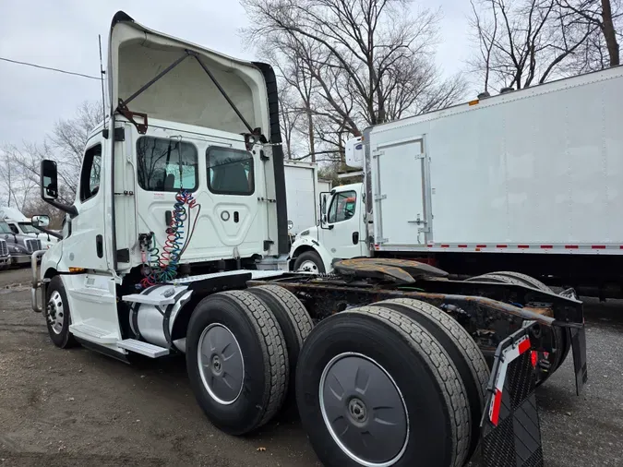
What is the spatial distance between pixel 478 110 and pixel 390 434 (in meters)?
5.74

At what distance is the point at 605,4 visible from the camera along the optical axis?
1563 cm

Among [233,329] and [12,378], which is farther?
[12,378]

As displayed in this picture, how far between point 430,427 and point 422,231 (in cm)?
560

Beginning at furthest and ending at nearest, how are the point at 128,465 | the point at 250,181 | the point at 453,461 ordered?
the point at 250,181 → the point at 128,465 → the point at 453,461

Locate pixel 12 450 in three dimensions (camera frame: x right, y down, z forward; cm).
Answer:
(-218, 158, 314)

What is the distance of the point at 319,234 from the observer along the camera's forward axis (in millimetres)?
9805

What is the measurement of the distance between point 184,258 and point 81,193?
1.49 metres

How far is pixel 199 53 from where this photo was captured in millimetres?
4945

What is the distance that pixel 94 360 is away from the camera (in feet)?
17.1

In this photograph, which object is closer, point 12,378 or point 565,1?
point 12,378

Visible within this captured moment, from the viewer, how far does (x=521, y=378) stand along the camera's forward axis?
7.54 feet

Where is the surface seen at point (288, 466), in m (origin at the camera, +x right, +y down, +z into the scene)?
(-0.15, 1.53, 2.83)

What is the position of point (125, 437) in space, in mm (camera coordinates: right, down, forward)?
(-1429, 1560, 3307)

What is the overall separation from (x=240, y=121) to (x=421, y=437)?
14.7 feet

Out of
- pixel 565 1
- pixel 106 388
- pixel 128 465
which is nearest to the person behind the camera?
pixel 128 465

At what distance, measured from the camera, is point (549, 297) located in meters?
3.11

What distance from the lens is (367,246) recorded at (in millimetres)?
8477

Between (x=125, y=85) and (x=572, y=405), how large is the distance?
543cm

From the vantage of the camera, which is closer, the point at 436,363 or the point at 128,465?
the point at 436,363

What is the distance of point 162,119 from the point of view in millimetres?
5133

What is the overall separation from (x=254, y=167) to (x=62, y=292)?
9.35 feet

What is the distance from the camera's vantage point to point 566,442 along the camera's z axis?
10.0 feet
